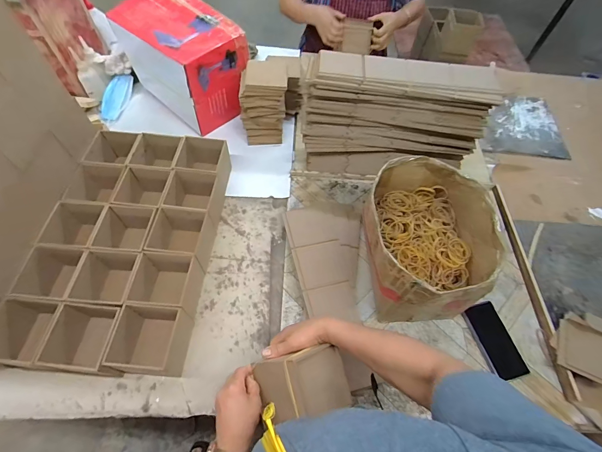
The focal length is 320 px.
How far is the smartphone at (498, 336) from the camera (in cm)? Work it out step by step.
Edge pixels: (473, 305), (514, 378)
Actual size across the view: about 18.7 cm
Size in pixels = sqrt((514 - 473)^2 + (378 - 305)^2) = 84 px
Distance = focal length * actual size / size in pixels = 320 * 18.7 / 84 = 71.2 cm
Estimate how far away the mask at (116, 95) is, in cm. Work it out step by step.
Edge pixels: (128, 74), (104, 121)
Actual size across the view: about 16.9 cm
Size in pixels = sqrt((128 - 104)^2 + (121 - 74)^2) = 53 px
Distance = focal length * actual size / size in pixels = 320 * 16.9 / 53 = 102.0 cm
